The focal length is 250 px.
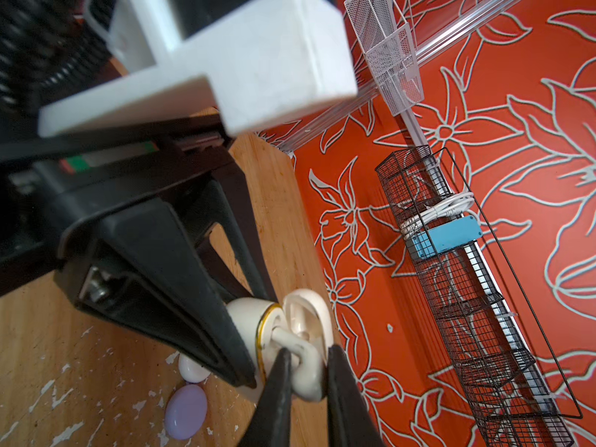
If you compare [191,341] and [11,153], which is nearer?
[11,153]

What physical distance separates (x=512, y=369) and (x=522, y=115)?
1.750 feet

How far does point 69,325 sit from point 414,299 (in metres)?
0.66

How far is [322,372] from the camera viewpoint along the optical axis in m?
0.09

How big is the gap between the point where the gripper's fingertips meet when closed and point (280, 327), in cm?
2.0

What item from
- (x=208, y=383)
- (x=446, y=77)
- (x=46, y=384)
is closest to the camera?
(x=46, y=384)

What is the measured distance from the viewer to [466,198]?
1.744 feet

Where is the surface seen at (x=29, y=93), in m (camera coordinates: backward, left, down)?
(-0.070, 0.072, -0.033)

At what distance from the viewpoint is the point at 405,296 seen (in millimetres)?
660

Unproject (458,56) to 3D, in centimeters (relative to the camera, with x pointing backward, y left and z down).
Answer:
(-65.0, -43.8, -42.7)

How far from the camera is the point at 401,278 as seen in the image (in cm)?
67.0

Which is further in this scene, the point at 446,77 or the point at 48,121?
the point at 446,77

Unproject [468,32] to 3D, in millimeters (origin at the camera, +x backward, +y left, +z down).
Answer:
(-641, -460, -482)

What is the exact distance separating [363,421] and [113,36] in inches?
4.34

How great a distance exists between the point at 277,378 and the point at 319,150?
0.83 m

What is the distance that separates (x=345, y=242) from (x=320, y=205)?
147mm

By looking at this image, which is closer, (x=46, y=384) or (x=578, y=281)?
(x=46, y=384)

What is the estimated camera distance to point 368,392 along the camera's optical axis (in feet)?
2.24

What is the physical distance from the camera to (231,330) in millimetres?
101

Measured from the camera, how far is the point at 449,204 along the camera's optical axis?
538 mm

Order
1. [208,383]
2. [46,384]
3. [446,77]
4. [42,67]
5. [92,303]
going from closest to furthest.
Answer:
[42,67]
[92,303]
[46,384]
[208,383]
[446,77]

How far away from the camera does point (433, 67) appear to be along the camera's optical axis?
683mm

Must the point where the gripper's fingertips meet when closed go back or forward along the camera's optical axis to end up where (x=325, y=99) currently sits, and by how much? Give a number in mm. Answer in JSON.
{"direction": "back", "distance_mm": 43}

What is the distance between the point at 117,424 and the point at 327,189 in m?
0.69

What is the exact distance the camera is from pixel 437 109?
0.66m

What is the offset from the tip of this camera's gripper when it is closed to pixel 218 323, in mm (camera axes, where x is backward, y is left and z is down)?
(-3, 34, -12)

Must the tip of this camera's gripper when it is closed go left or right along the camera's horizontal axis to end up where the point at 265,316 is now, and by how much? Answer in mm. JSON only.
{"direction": "left", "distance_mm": 17}
